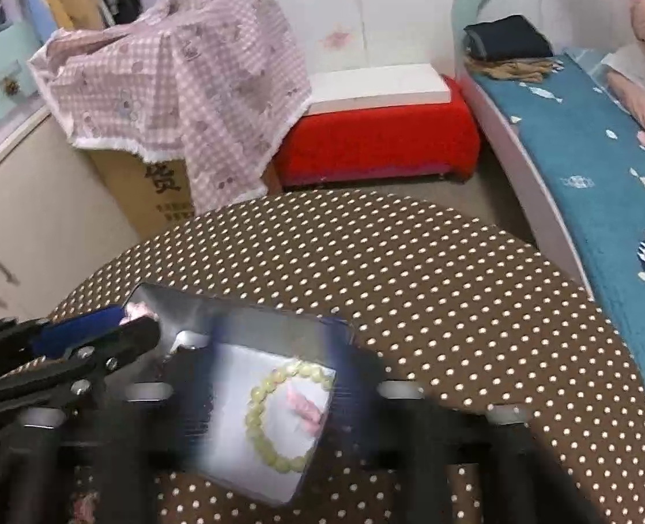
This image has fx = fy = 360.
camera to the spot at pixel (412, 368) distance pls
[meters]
0.224 m

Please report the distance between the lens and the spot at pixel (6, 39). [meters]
0.562 m

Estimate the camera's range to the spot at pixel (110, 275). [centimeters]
32.2 cm

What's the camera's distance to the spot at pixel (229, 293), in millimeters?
287 mm

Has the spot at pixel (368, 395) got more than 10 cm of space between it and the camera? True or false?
false

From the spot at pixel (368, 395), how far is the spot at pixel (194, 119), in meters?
0.788 m

